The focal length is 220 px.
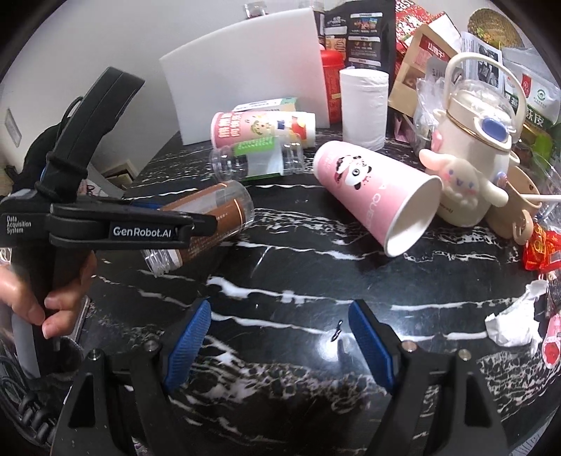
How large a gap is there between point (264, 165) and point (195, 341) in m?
0.25

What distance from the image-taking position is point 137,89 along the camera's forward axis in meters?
0.08

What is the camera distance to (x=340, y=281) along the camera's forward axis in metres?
0.20

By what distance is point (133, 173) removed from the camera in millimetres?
864

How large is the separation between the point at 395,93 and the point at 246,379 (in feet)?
1.46

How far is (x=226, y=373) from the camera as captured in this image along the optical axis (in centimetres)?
16.6

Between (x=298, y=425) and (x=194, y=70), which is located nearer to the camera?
(x=298, y=425)

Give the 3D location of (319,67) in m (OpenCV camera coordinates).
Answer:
(0.069, -0.298, 0.274)

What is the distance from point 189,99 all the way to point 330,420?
580 millimetres

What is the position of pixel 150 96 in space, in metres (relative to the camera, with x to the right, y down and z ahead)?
(-0.463, -0.525, 0.541)

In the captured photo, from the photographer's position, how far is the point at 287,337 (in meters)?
0.18

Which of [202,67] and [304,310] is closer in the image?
[304,310]

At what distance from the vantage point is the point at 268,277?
8.55 inches

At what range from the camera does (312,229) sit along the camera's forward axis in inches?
9.49

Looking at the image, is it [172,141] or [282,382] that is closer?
[282,382]

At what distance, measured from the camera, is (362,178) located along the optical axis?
0.591 feet

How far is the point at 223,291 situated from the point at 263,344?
71mm
